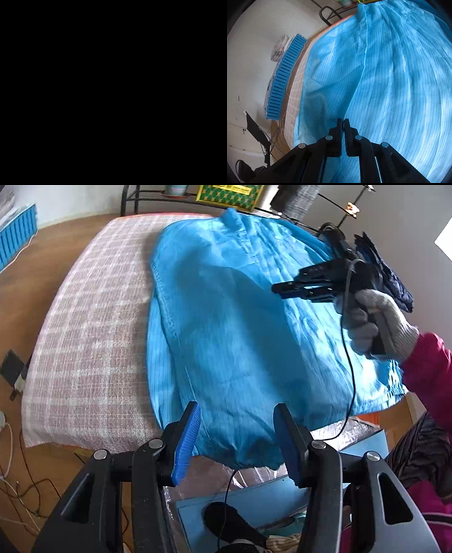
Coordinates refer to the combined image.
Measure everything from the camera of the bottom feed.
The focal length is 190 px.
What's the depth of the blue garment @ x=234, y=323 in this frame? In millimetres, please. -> Somewhere near 301 mm.
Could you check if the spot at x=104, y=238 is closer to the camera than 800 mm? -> Yes.
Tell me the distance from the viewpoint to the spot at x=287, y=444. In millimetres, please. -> It's about 93 mm away.
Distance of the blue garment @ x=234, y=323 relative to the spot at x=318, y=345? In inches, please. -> Approximately 6.4 in.
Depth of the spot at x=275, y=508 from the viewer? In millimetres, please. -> I'd estimate 467 mm.
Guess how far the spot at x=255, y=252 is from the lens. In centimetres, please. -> That's 42.7 cm.
